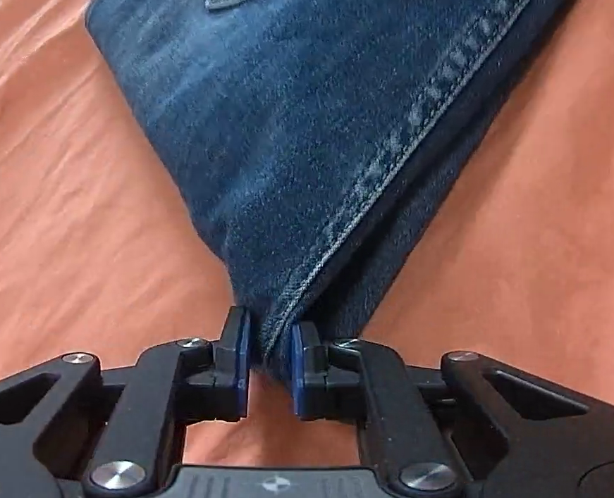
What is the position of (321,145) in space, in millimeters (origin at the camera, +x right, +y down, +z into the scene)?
(5, -33, 167)

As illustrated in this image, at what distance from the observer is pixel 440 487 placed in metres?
0.063

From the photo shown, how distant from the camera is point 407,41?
6.58 inches

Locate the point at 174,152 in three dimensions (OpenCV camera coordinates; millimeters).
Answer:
(-55, -39, 212)

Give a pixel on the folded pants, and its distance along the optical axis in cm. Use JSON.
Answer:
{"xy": [358, 8], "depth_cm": 18.3}

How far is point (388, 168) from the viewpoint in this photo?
6.10 inches

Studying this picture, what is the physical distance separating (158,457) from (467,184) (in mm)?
122

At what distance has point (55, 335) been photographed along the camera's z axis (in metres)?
0.216

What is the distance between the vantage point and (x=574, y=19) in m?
0.157

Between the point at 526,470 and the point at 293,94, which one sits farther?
the point at 293,94

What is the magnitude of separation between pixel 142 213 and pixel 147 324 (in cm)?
5.3

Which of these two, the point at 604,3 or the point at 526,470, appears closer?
the point at 526,470

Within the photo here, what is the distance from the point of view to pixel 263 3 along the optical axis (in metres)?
0.218

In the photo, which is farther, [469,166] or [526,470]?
[469,166]

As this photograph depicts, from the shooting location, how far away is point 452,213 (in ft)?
0.505

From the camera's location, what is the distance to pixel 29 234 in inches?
10.35

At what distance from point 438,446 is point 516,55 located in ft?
0.439

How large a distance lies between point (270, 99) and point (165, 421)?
0.141 m
